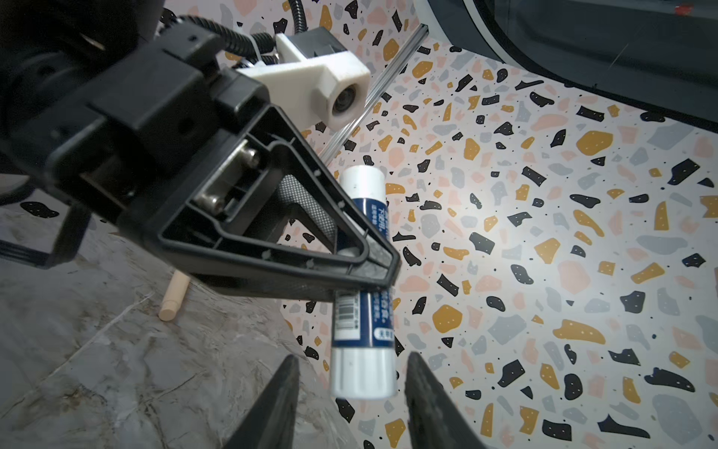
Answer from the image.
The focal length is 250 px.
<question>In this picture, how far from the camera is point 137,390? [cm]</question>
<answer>Approximately 34.0 centimetres.</answer>
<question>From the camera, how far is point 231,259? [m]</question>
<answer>I'd say 0.080 metres.</answer>
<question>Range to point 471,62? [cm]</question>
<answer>Looks like 77.5 centimetres.</answer>
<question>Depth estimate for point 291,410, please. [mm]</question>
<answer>The depth is 83 millimetres.</answer>
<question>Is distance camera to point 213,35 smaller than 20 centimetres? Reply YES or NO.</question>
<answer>YES.</answer>
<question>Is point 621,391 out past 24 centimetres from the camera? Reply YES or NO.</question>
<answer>YES.</answer>
